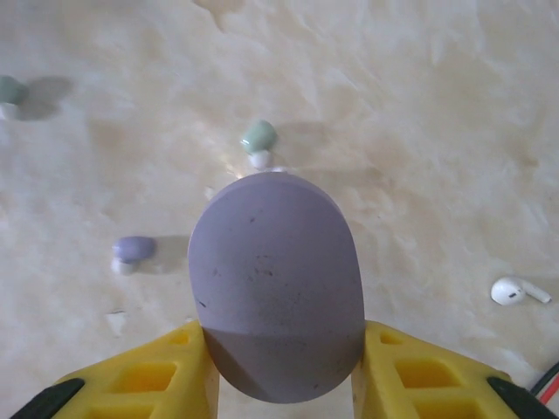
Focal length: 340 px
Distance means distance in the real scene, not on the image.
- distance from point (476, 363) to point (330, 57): 0.194 metres.
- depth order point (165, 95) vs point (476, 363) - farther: Point (165, 95).
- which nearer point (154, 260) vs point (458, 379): Point (458, 379).
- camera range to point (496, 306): 0.200 metres.
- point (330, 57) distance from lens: 0.214 metres.
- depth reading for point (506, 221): 0.203 metres.
